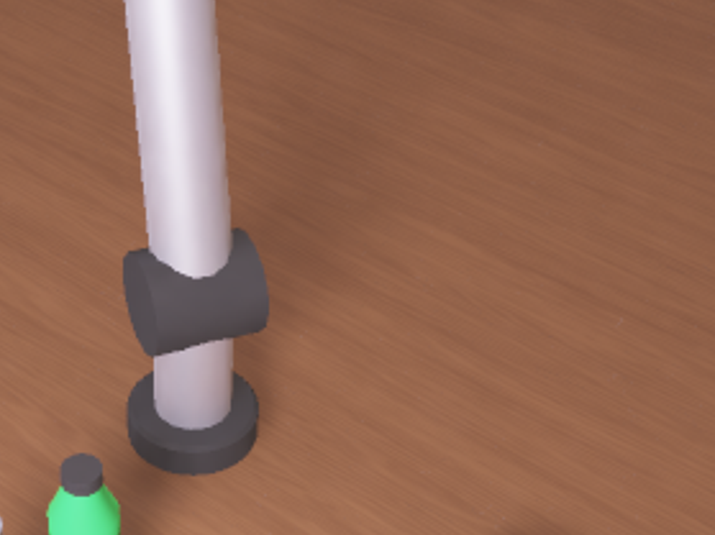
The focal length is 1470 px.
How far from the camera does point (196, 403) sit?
3.914 ft

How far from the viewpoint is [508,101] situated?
1.73 metres

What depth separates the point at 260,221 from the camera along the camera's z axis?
4.937 ft

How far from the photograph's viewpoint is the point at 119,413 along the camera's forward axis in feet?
4.16

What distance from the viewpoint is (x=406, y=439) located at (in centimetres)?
127.4

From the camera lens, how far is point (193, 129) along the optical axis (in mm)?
1073

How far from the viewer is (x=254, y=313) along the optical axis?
1.15 m

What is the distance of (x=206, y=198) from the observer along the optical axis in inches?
43.24

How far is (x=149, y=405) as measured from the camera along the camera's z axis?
122.8cm
